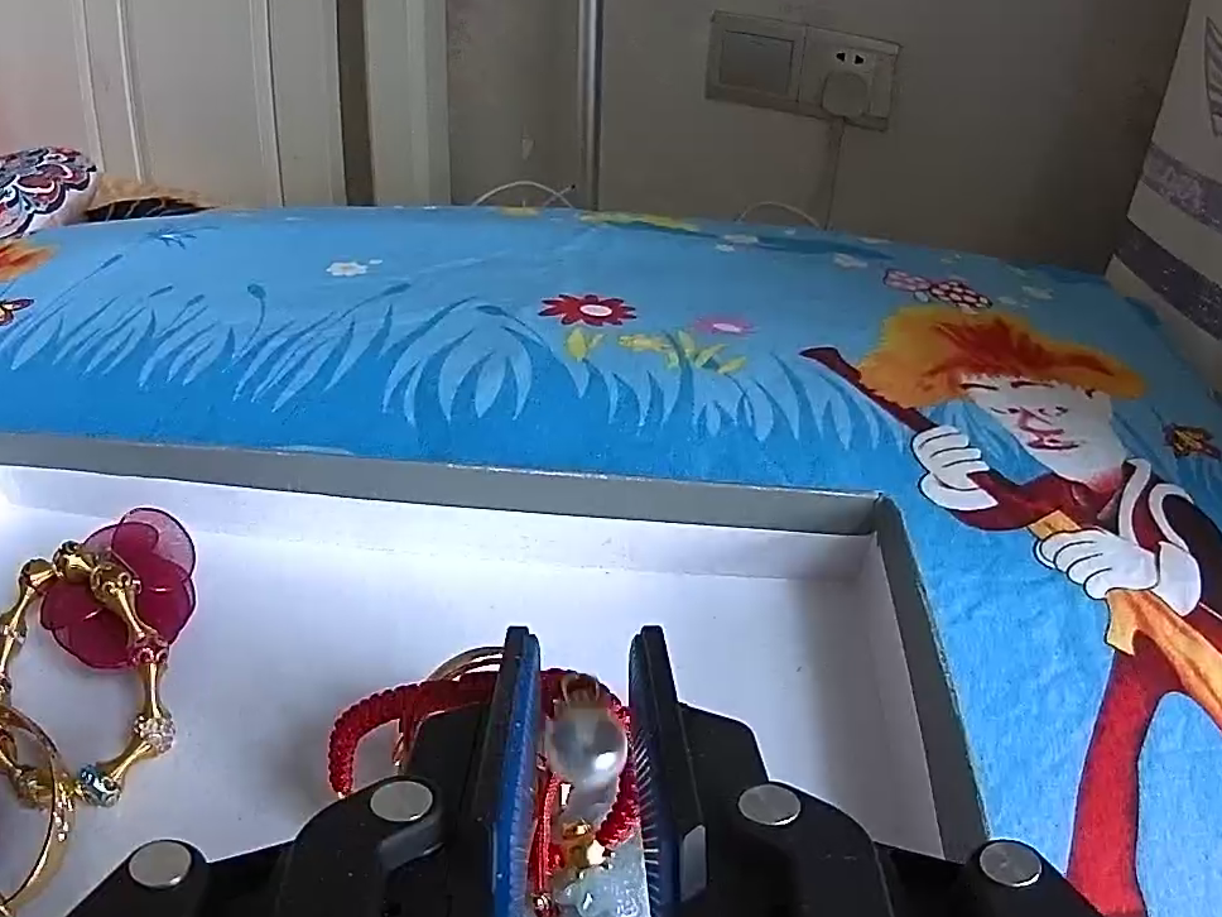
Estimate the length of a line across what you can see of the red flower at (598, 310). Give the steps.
True span ≈ 4.3 cm
Endpoints: (539, 310), (635, 310)
Span in pixels = 635 - 539 = 96 px
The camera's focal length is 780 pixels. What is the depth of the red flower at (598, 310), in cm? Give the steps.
Depth = focal length × true span / span in pixels = 780 × 4.3 / 96 = 34.9 cm
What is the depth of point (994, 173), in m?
0.63
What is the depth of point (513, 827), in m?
0.08
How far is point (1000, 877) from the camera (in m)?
0.06
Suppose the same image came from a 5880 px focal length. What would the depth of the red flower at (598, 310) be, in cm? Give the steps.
Depth = focal length × true span / span in pixels = 5880 × 4.3 / 96 = 263.4 cm
